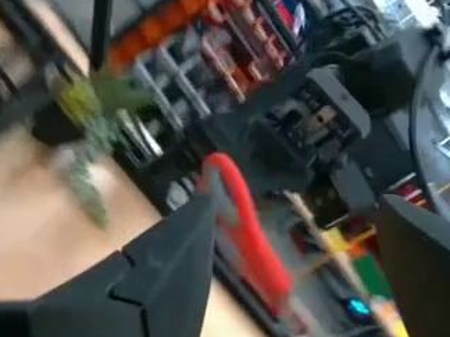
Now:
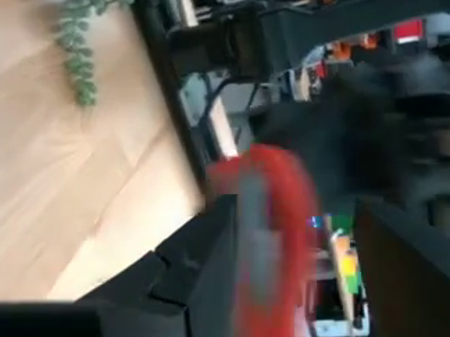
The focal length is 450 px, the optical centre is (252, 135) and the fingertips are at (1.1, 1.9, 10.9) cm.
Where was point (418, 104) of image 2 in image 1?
[287, 119]
